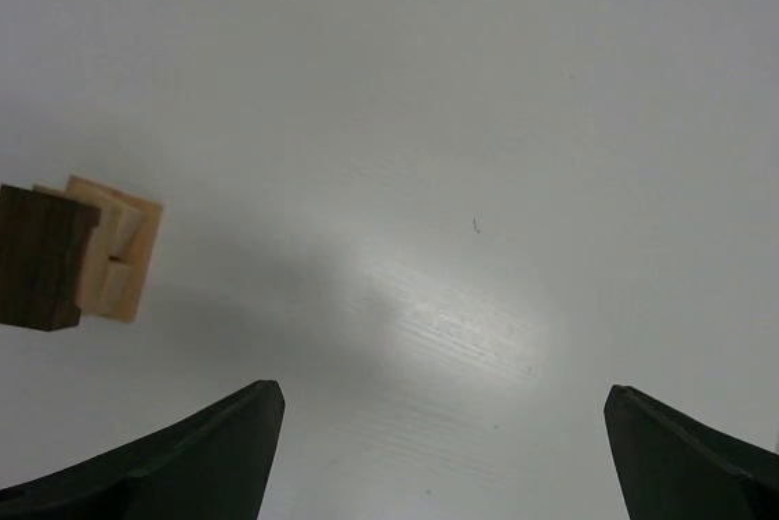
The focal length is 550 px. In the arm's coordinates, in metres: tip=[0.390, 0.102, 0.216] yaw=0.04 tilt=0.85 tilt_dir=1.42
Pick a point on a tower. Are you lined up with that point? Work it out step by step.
Tower: at (82, 252)
Where the gripper would land if lowered vertically: (370, 342)
Gap right in the picture ~ -0.141 m
Gap up in the picture ~ 0.050 m
Picture right, in the arm's axes = (cos(yaw), sin(yaw)) = (cos(0.04), sin(0.04)) = (0.999, 0.040)
Picture up, in the arm's axes = (-sin(yaw), cos(yaw)) = (-0.040, 0.999)
Move = gap right * picture right + gap up * picture up = -0.141 * (0.999, 0.040) + 0.050 * (-0.040, 0.999) = (-0.143, 0.044) m
New position = tip + move = (0.390, 0.102) + (-0.143, 0.044) = (0.247, 0.146) m
Distance to move = sqrt((-0.143)**2 + 0.044**2) = 0.150 m
Lined up (within 0.02 m)? 0.150 >= 0.02, so no
